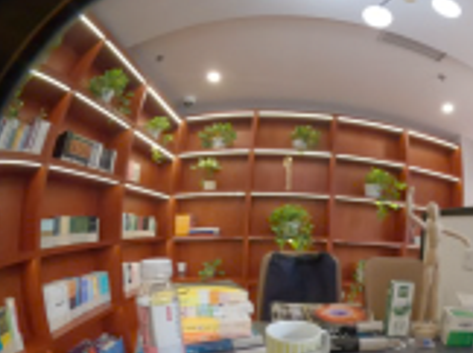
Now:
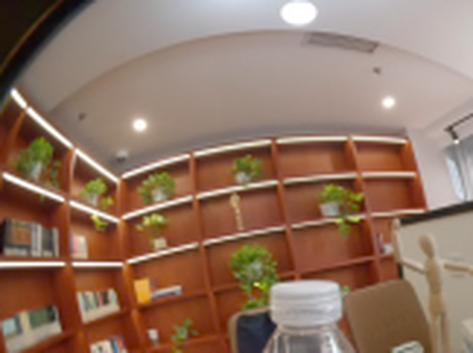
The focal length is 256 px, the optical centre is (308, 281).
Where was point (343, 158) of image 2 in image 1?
[395, 149]
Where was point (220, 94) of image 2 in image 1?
[294, 66]
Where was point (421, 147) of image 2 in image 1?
[470, 157]
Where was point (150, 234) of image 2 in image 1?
[202, 176]
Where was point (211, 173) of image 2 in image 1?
[271, 133]
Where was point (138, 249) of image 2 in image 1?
[187, 187]
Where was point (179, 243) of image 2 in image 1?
[228, 189]
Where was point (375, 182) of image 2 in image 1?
[420, 177]
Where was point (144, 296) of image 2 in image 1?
[182, 229]
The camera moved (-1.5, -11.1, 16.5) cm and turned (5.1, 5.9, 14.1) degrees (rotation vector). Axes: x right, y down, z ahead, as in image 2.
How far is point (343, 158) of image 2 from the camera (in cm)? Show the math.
Same point in image 1: (395, 149)
Lens distortion: too large to triangulate
Depth by eye ≈ 248.1 cm
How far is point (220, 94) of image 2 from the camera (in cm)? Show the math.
Same point in image 1: (294, 66)
Lens distortion: too large to triangulate
Depth by eye ≈ 150.5 cm
